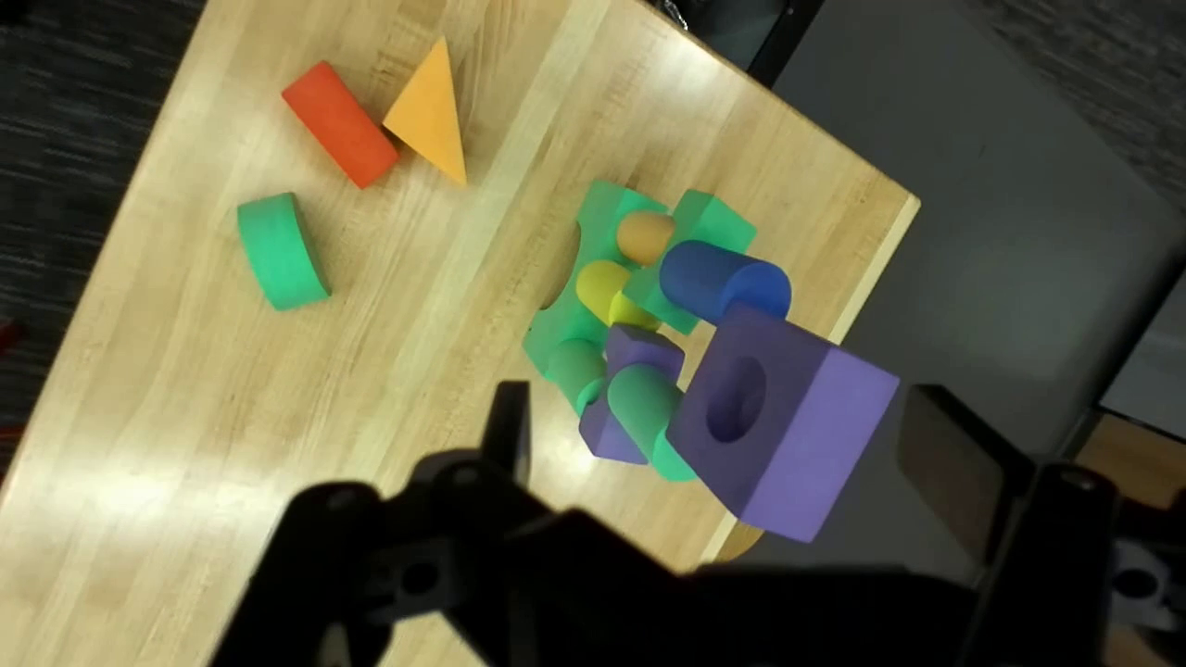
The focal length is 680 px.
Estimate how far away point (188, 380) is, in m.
0.50
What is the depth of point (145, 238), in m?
0.47
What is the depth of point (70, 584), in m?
0.51
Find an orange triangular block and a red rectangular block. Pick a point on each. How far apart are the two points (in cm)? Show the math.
Orange triangular block: pixel (422, 117), depth ~ 46.4 cm
Red rectangular block: pixel (319, 98), depth ~ 44.1 cm
Gap in the image plane ~ 6.1 cm
Depth gap = 46.4 - 44.1 = 2.3 cm
Total distance = sqrt(gap in the image plane**2 + depth gap**2) = sqrt(6.1**2 + 2.3**2) = 6.5 cm
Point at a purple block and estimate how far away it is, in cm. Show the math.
Pixel: (784, 404)
Edge pixels: (731, 509), (817, 336)
Size in the image = sqrt((817 - 731)**2 + (509 - 336)**2) = 193 px
Real size ~ 7.6 cm
Depth = focal length * real size / size in the image = 680 * 7.6 / 193 = 26.8 cm
